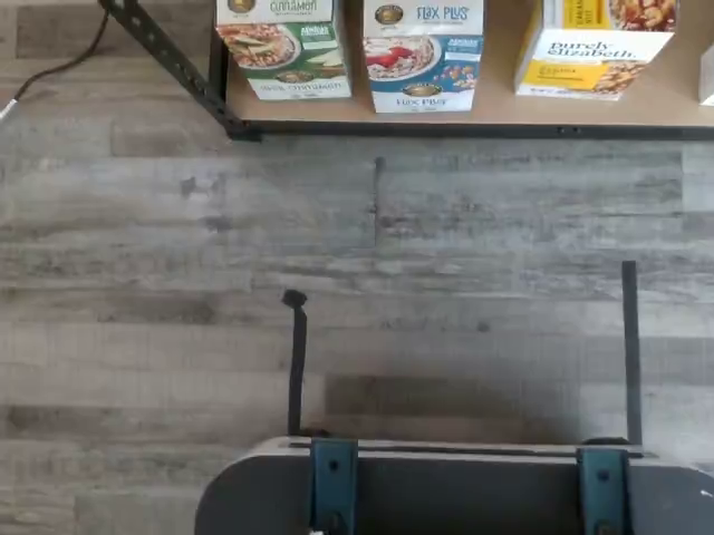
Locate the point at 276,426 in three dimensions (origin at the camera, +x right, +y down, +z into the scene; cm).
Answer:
(-12.9, 20.9, 95.9)

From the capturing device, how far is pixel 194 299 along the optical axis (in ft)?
3.222

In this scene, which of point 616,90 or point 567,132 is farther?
point 567,132

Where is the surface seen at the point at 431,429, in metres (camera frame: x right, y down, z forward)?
(0.090, 0.209, 0.936)

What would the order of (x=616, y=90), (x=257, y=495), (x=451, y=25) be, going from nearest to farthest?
1. (x=257, y=495)
2. (x=451, y=25)
3. (x=616, y=90)

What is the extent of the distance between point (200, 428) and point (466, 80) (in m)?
0.599

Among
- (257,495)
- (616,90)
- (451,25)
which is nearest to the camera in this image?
(257,495)

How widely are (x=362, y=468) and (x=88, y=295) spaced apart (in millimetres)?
570

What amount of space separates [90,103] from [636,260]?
82.3 centimetres

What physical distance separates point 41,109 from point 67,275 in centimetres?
25.6

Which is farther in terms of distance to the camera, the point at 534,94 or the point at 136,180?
the point at 136,180

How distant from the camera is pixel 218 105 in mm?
843

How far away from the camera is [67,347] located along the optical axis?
3.263ft

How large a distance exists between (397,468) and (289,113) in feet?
1.656

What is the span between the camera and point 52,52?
1028mm

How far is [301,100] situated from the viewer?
90.1 cm

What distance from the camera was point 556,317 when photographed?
3.043 ft

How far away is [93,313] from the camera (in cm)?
99.5

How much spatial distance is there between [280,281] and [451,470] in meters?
0.441

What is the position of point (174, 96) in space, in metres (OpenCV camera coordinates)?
(-0.286, -0.273, 1.006)

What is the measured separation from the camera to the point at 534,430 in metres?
0.921

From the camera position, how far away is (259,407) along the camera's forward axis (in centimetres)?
96.3

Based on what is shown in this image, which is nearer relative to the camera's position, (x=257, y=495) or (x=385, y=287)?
(x=257, y=495)
